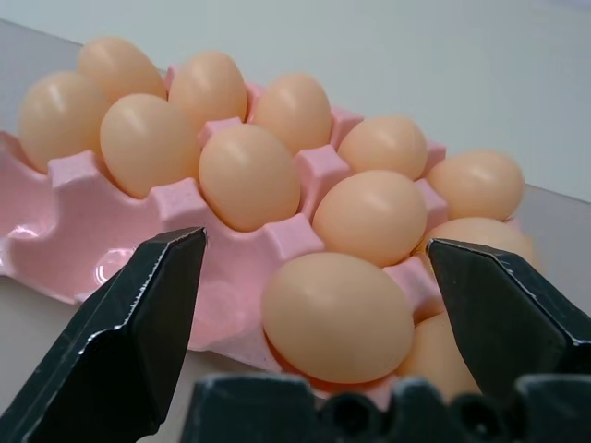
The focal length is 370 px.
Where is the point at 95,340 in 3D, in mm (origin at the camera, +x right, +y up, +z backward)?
(-30, -18, -54)

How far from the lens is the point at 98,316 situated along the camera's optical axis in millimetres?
58

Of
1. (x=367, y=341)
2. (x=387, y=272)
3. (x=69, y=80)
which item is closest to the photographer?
(x=367, y=341)

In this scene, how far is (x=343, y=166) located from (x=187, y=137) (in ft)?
0.218

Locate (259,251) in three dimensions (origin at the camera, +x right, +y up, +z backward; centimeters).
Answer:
(-1.1, -1.2, -13.3)

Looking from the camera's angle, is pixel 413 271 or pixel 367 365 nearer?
pixel 367 365

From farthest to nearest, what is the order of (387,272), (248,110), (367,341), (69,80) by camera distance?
1. (248,110)
2. (69,80)
3. (387,272)
4. (367,341)

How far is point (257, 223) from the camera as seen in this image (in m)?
0.142

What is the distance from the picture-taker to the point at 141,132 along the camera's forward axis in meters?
0.142

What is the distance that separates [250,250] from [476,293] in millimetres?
79

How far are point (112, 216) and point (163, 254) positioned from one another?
0.088 metres

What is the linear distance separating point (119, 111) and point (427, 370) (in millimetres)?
148

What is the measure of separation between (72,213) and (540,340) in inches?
6.01

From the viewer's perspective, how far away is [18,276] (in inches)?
4.54

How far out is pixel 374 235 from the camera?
13.4 centimetres

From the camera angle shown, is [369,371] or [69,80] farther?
[69,80]

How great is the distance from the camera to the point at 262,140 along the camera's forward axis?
141 mm

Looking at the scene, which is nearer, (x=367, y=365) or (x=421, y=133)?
(x=367, y=365)

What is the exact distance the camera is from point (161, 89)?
19.1cm

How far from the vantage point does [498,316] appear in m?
0.072

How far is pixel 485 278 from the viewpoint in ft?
0.251

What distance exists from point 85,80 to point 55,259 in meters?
0.082

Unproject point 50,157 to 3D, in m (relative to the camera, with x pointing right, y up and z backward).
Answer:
(-0.101, 0.026, -0.151)
